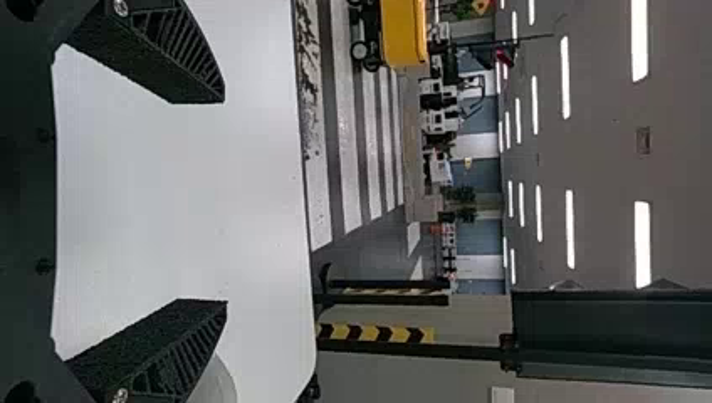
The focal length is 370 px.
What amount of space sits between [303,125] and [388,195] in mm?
2789

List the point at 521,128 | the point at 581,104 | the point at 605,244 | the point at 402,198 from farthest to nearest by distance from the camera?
the point at 521,128
the point at 402,198
the point at 581,104
the point at 605,244

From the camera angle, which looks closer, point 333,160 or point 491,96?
point 333,160

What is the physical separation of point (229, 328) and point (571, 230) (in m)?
6.278

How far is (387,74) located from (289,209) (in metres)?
5.138

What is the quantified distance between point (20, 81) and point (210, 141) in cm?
28.0

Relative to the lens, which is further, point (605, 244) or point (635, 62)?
point (605, 244)

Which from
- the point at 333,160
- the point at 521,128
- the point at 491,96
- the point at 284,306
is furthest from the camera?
the point at 491,96

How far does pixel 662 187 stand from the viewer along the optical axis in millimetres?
3123

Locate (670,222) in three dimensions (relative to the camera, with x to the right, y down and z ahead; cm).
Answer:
(258.9, 18.9, 302.8)

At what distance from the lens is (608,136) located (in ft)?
13.712

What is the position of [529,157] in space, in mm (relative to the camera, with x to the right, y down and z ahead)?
(3972, -1018, 8594)

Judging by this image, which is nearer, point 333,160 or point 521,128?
point 333,160

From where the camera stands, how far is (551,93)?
21.459 ft

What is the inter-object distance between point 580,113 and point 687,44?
8.088 ft

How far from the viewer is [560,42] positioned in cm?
584.7

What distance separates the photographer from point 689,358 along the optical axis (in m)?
1.154

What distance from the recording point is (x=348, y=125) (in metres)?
3.376

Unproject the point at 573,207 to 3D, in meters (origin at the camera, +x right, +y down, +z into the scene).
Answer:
(3.256, 0.114, 5.579)

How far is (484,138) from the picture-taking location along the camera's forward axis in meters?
13.115

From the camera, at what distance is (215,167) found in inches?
14.87

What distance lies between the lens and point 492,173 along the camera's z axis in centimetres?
1307.8

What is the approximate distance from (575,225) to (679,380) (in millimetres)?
4814
